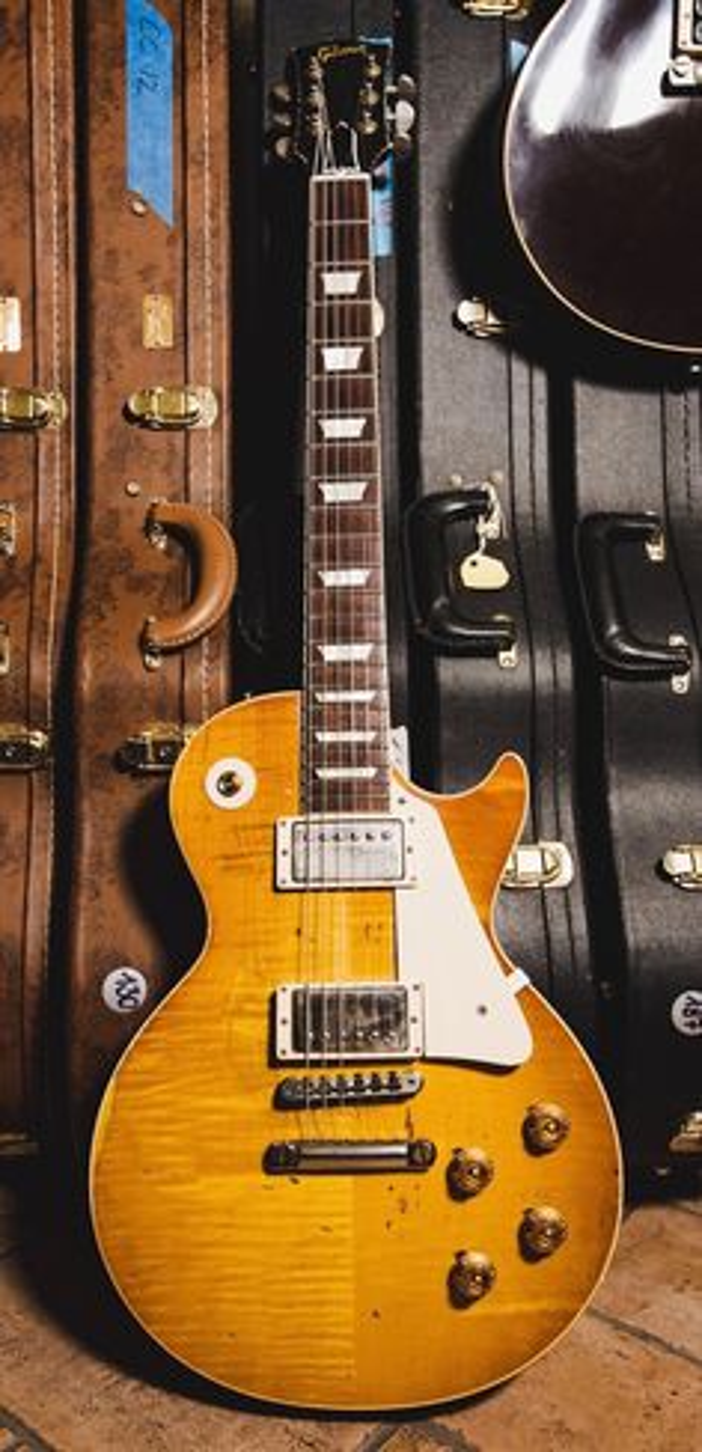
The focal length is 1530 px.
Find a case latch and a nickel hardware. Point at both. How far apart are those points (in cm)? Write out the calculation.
Case latch: at (174, 406), depth ~ 128.2 cm
Nickel hardware: at (349, 1155), depth ~ 100.9 cm
Gap in the image plane ~ 56.9 cm
Depth gap = 128.2 - 100.9 = 27.3 cm
Total distance = sqrt(gap in the image plane**2 + depth gap**2) = sqrt(56.9**2 + 27.3**2) = 63.1 cm
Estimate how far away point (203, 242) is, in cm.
130.4
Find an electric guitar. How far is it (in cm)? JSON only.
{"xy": [352, 980], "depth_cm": 104.3}
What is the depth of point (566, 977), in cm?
121.7
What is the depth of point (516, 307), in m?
1.313
